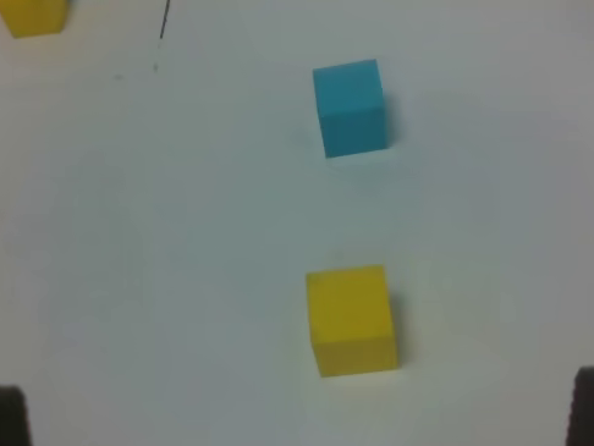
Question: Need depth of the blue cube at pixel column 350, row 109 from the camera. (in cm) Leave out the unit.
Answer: 42.3

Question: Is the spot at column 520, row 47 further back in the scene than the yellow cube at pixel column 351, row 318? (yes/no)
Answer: Yes.

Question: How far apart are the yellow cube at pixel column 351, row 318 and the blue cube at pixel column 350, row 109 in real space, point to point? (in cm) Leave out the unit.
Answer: 13.4

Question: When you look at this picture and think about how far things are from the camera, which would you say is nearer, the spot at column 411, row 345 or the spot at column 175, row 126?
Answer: spot at column 411, row 345

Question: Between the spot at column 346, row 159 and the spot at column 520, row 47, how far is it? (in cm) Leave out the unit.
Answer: 14.3

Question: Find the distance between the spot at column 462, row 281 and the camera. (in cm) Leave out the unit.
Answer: 38.8

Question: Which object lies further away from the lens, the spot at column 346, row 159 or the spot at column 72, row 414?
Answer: spot at column 346, row 159

